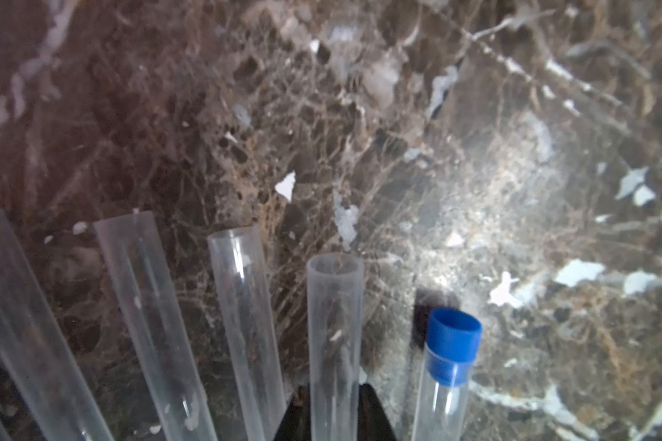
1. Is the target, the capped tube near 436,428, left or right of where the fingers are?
right
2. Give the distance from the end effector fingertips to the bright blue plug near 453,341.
0.04m
